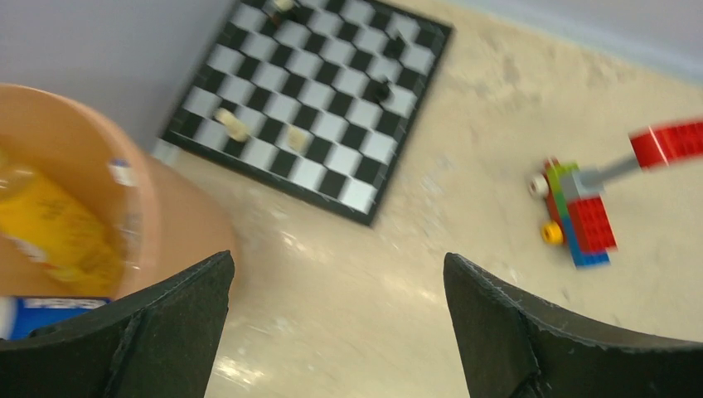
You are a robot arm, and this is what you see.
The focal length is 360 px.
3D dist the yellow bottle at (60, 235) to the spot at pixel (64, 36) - 201 millimetres
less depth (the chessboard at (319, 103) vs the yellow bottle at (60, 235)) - The yellow bottle
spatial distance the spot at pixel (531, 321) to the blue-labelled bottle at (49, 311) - 413 millimetres
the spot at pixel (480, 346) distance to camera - 106 millimetres
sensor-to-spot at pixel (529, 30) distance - 530 millimetres
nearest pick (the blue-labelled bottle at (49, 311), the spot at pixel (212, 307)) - The spot at pixel (212, 307)
